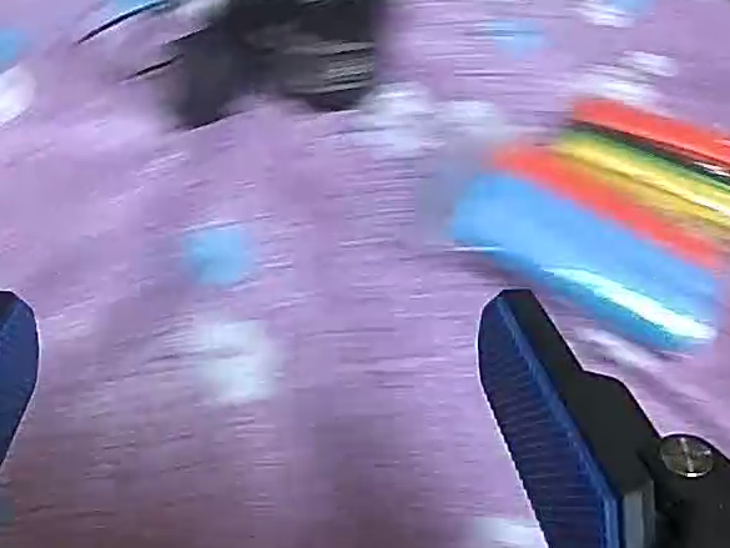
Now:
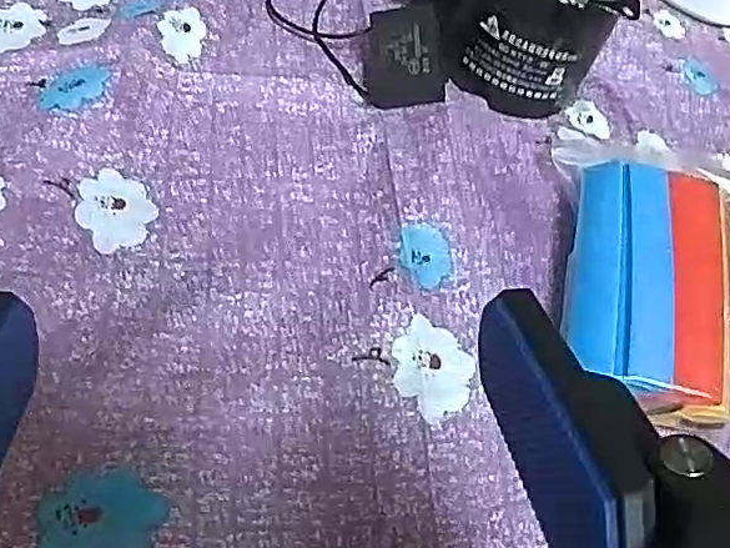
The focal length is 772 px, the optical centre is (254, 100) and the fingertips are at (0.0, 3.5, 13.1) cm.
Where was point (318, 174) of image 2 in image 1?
[127, 198]
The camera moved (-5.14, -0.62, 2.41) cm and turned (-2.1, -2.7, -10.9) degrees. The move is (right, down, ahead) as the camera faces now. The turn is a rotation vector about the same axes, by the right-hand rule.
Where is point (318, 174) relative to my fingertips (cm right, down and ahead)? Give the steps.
In image 1: (127, 198)
Lens distortion: small
With the camera's turn undone = (127, 198) rotated by (2.1, 2.7, 10.9) degrees = (151, 147)
Shift in x = 151 - 318 = -167 px
Pixels from centre = 151 - 254 = -103 px
Depth = (focal length * move right - pixels from centre * move ahead) / shift = (772 * (-5.14) - (-103) * 2.41) / (-167) = (-3968.08 - (-248.23)) / (-167) = -3719.85 / (-167) = 22.3 cm
Right of the camera = (x - centre x) * depth / focal length = (318 - 254) * 22.3 / 772 = 1.8 cm
Down from the camera = (y - centre y) * depth / focal length = (174 - 100) * 22.3 / 772 = 2.1 cm
Offset = (right, down, depth) - fingertips = (1.8, 2.1, 22.3) - (0.0, 3.5, 13.1) = (1.8, -1.4, 9.2) cm
Between the fingers? no
